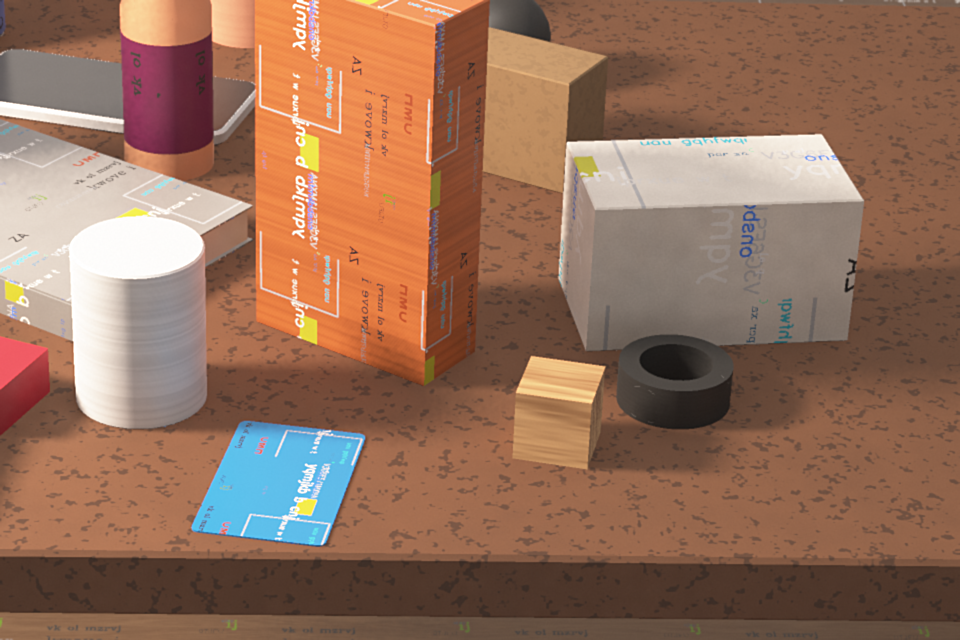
A straight line from the box at (709,240) to the point at (634,506) would be 149 mm long.
The vector from the card at (280,484) to the cube at (558,412) has a length of 117 mm.
The photo places the card at (280,484) at a depth of 1048 mm.
